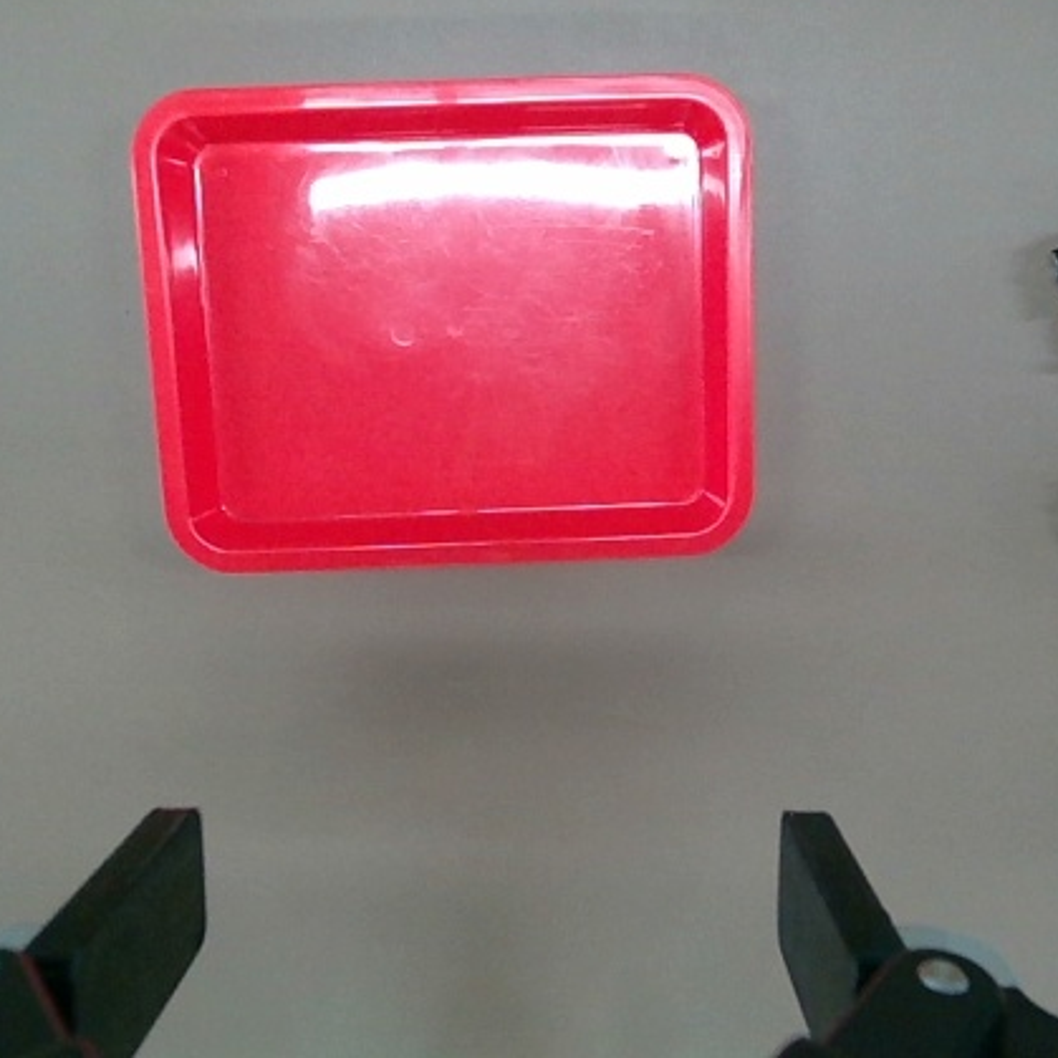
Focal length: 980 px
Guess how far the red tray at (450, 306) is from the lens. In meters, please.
Approximately 0.559 meters.

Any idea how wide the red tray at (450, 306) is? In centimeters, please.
Probably around 32.8 centimeters.

